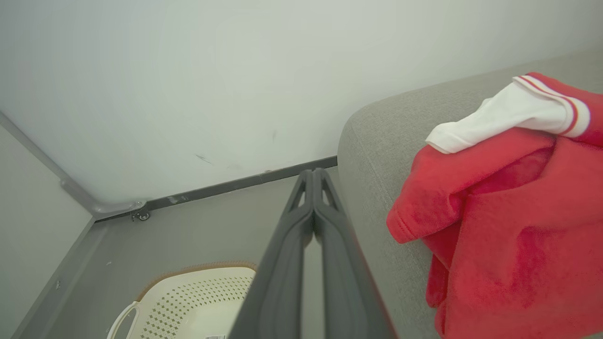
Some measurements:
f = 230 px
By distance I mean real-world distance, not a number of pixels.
Distance, the spot at pixel (414,270) to the spot at pixel (542,180)?
Roughly 14.7 centimeters.
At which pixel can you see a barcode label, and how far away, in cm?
No barcode label in view.
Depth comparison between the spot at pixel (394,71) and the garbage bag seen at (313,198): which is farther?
Not in frame.
Point to the clothing, then give the depth in cm.
(509,221), 17.6 centimeters
